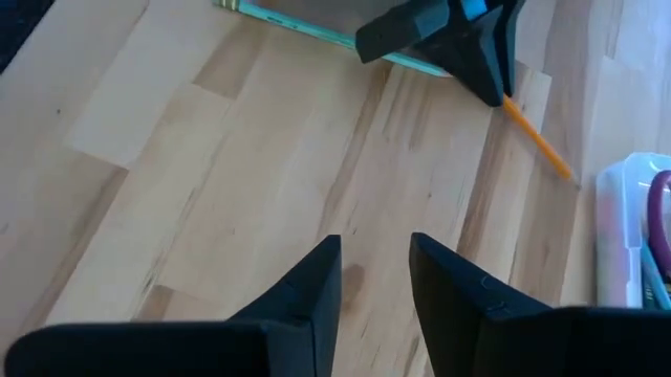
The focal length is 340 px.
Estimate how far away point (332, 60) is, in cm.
24.9
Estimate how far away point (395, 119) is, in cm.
24.9
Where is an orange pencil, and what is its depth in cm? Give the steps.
Location: (511, 108)
Endpoints: (503, 98), (575, 183)
Apparent size = √((575 - 503)² + (183 - 98)²) = 111 px
True size ≈ 8.8 cm
Distance = focal length · true size / apparent size = 340 · 8.8 / 111 = 27.0 cm
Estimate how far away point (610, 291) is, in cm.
23.8
